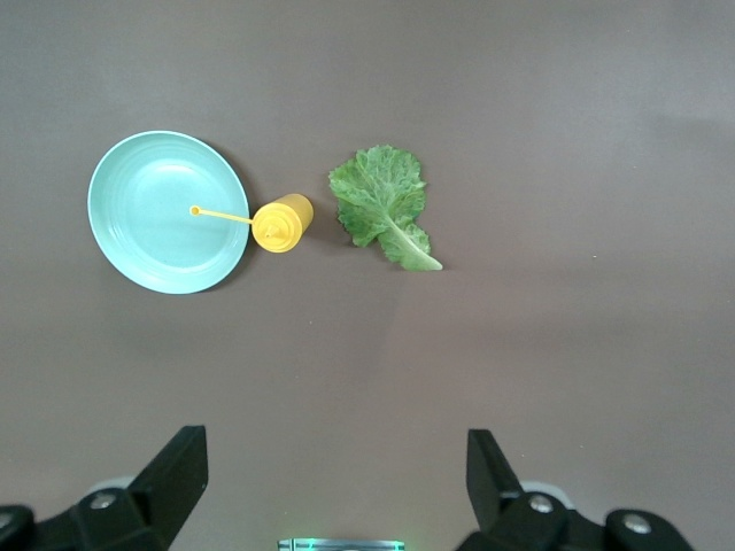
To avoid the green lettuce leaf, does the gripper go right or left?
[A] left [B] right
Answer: [A] left
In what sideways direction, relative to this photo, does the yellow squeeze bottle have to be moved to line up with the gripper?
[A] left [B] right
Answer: [B] right
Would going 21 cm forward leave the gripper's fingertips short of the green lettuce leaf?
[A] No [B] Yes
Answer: [B] Yes
